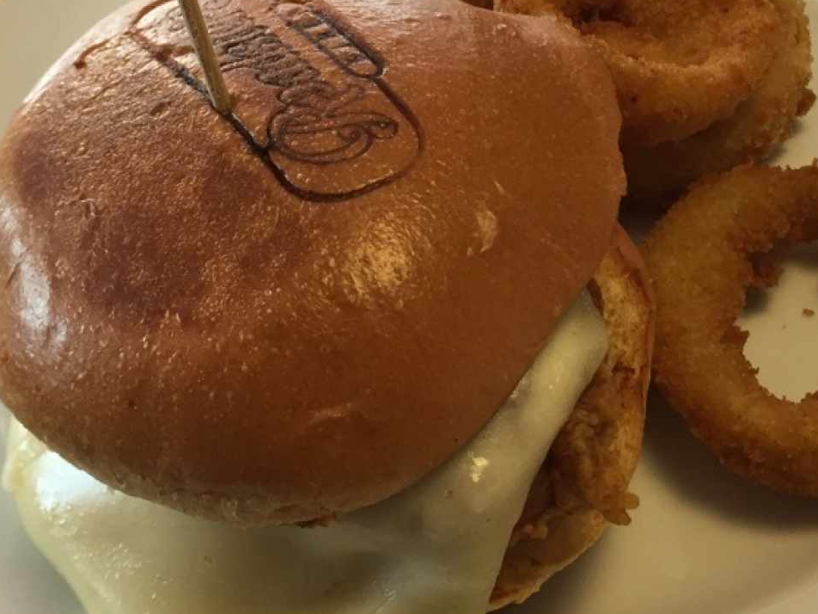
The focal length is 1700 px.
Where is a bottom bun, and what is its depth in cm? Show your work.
Location: (589, 439)
Opposite edges: (526, 598), (631, 242)
Apparent size = sqrt((631 - 526)^2 + (598 - 242)^2) = 371 px
Physical size ≈ 6.3 cm
Depth = focal length * physical size / apparent size = 1700 * 6.3 / 371 = 28.9 cm
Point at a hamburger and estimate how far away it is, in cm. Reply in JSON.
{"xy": [312, 328], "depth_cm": 25.9}
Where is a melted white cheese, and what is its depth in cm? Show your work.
Location: (307, 575)
Opposite edges: (87, 610), (522, 505)
Apparent size = sqrt((522 - 87)^2 + (610 - 505)^2) = 447 px
Physical size ≈ 7.5 cm
Depth = focal length * physical size / apparent size = 1700 * 7.5 / 447 = 28.5 cm
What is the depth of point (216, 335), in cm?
25.9
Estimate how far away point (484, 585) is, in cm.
27.9
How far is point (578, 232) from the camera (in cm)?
27.8
